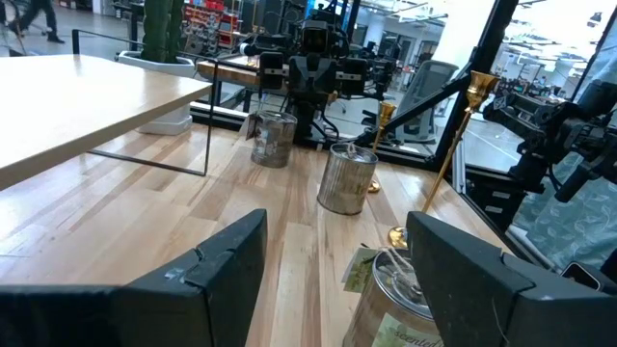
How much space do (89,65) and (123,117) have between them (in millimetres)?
212

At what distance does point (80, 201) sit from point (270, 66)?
1.167ft

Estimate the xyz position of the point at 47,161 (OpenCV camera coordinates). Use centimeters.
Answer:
(-15.5, -0.9, 18.1)

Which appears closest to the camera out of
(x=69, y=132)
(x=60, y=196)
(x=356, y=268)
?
(x=69, y=132)

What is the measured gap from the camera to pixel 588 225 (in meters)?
2.56

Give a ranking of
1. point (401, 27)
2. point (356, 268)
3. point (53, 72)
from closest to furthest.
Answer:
point (356, 268) → point (53, 72) → point (401, 27)

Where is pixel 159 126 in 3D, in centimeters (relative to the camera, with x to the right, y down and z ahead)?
(-30.5, -10.0, 62.6)

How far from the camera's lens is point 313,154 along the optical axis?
71.3 cm

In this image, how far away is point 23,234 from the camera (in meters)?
0.31

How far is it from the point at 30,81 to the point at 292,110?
488 mm

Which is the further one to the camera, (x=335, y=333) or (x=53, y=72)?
(x=53, y=72)

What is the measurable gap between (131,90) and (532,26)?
3.59 meters

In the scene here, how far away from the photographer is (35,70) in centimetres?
32.0

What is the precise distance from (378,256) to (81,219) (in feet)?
1.08

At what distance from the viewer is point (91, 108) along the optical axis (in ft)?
0.84

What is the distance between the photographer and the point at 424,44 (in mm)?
3054

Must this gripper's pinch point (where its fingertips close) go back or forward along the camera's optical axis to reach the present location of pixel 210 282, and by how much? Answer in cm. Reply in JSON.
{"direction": "back", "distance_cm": 4.9}

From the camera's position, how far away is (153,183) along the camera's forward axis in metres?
0.45

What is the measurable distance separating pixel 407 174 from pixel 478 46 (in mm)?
334

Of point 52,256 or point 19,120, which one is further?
point 52,256

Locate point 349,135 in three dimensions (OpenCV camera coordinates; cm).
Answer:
(10.7, -11.4, 86.9)

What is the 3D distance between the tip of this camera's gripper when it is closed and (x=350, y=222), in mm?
371

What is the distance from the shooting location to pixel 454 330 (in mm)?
79

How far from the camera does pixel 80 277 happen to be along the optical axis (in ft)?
0.92

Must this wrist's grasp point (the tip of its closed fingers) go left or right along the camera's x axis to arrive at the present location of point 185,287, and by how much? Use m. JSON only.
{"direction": "left", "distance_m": 0.034}

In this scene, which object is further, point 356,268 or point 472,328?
point 356,268

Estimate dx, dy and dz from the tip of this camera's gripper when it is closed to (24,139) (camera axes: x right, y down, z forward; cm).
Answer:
(-18.3, -4.2, 7.7)
